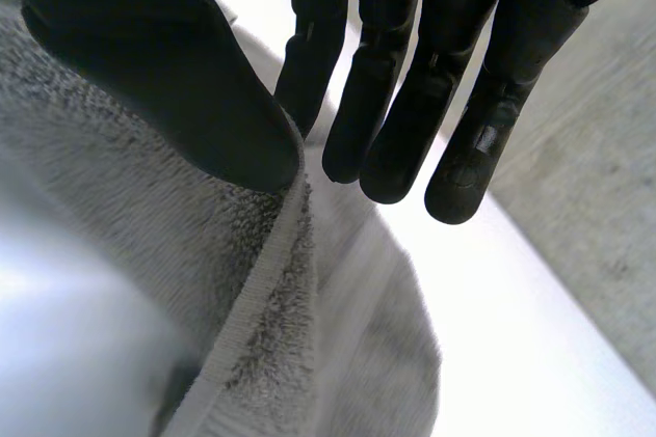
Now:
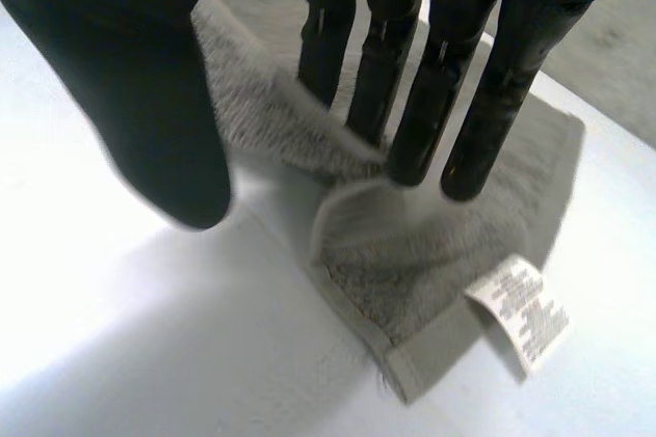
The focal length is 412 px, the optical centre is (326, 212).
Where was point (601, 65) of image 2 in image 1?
[608, 291]
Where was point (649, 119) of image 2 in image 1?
[643, 356]
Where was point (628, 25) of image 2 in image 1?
[639, 266]
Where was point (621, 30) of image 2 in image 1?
[632, 268]
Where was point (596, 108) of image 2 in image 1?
[596, 326]
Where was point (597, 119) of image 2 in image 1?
[595, 342]
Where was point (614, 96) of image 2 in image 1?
[615, 322]
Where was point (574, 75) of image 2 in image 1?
[582, 289]
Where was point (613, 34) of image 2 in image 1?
[625, 269]
